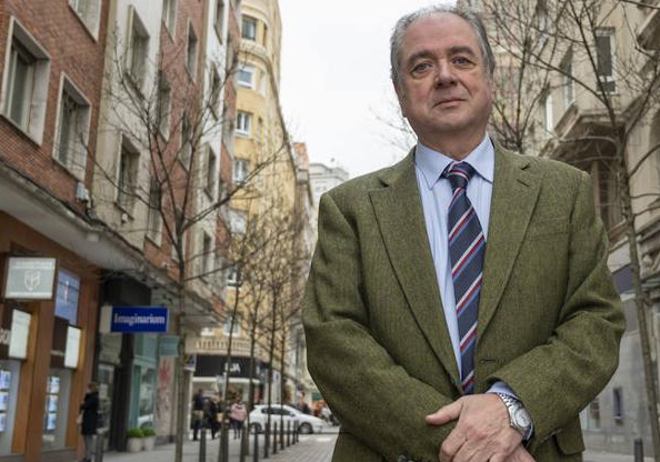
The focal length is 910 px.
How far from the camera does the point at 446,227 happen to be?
7.33 feet

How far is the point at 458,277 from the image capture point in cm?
214

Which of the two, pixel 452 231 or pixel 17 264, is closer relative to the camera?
pixel 452 231

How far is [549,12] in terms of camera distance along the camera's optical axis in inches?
582

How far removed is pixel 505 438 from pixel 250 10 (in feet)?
200

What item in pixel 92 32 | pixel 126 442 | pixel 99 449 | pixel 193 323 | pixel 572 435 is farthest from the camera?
pixel 193 323

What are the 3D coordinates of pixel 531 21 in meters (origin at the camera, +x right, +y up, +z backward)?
(3.11, 3.23, -13.68)

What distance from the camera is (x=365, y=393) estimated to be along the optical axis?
6.51 feet

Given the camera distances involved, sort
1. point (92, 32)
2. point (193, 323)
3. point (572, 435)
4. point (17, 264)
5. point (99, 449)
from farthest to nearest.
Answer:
point (193, 323), point (92, 32), point (17, 264), point (99, 449), point (572, 435)

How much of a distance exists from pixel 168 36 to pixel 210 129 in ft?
30.3

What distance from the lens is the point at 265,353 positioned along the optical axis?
61432 mm

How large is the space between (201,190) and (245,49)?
2641 centimetres

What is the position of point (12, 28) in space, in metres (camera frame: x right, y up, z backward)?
(-5.50, 3.54, -16.02)

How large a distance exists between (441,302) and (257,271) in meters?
29.4

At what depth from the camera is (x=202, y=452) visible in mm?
14649

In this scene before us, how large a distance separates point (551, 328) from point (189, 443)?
105 feet

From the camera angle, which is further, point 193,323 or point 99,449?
point 193,323

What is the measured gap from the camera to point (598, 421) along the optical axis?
2677cm

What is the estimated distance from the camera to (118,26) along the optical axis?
72.5 ft

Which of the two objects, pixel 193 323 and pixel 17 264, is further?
pixel 193 323

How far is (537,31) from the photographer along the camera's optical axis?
44.2 ft

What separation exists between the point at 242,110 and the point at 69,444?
37.3m

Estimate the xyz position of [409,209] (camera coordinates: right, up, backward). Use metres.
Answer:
(0.20, 0.05, -2.23)
